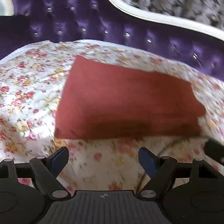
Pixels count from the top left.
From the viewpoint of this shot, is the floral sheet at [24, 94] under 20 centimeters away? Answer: no
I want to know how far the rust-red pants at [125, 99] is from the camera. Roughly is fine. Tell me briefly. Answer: The camera is 28 centimeters from the rust-red pants at [125, 99].
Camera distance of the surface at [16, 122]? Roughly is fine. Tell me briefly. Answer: Maybe 25 centimeters.
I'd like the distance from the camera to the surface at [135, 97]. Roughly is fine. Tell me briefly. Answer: That's 29 centimeters.
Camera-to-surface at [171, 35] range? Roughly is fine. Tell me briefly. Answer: Maybe 50 centimeters.
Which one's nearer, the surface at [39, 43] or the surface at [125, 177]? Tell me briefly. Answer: The surface at [125, 177] sits closer.
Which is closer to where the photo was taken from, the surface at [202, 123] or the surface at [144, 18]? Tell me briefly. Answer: I'd say the surface at [202, 123].
